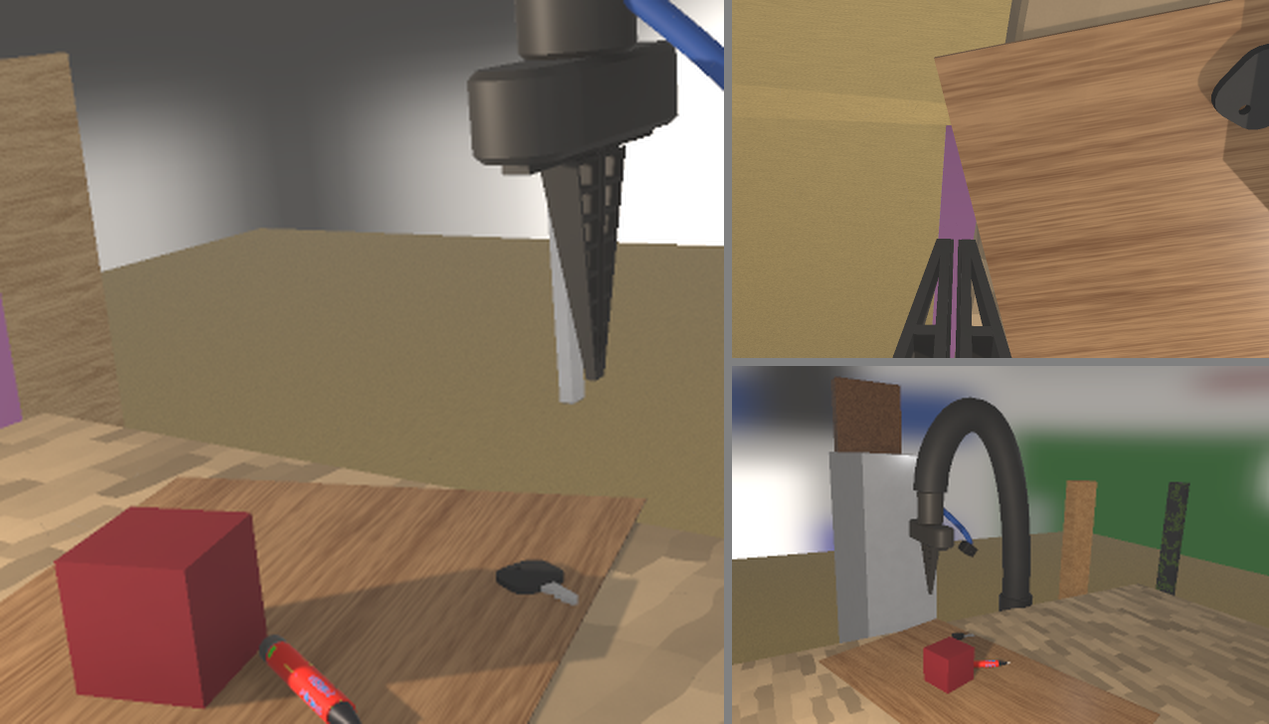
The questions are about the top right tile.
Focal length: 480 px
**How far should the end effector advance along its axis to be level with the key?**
0.063 metres.

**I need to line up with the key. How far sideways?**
Right by 0.099 metres.

